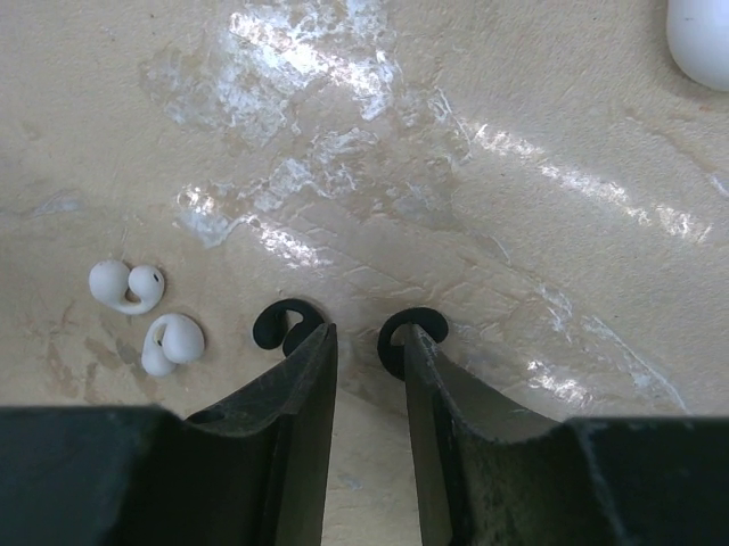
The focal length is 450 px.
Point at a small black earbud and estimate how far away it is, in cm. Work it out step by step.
Position in the image: (271, 330)
Opposite edges: (261, 347), (307, 303)
Apparent span = sqrt((307 - 261)^2 + (347 - 303)^2) = 64 px
Real span ≈ 2.4 cm
Distance from the camera = focal length * real span / apparent span = 450 * 2.4 / 64 = 16.9 cm
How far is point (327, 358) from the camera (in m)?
0.116
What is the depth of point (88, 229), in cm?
18.4
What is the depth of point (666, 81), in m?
0.133
